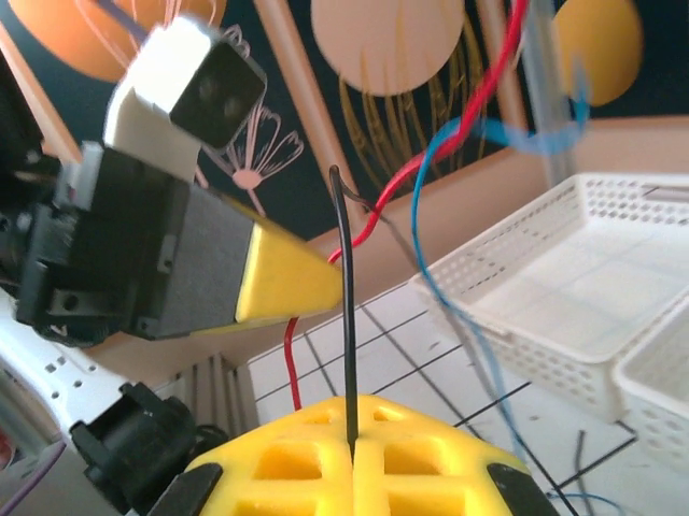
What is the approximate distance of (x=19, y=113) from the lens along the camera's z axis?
178 millimetres

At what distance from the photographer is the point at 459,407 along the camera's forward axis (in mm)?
429

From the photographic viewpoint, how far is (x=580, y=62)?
698 millimetres

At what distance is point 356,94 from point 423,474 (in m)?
0.677

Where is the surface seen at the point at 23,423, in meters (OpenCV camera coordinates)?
(-0.476, 0.239, 0.625)

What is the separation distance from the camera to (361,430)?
0.244 ft

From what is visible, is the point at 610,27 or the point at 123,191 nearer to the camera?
the point at 123,191

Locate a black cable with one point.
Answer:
(347, 302)

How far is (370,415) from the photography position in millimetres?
80

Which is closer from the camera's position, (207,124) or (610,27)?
(207,124)

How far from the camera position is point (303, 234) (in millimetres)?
710

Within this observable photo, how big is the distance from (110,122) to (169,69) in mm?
32

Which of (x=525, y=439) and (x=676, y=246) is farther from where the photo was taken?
(x=676, y=246)

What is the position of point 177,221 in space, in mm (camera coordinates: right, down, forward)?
(-63, -15, 161)

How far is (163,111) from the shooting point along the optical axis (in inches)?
6.61

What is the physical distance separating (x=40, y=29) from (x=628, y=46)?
80.4 cm

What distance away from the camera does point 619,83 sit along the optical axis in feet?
2.148

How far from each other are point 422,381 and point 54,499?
19.19 inches
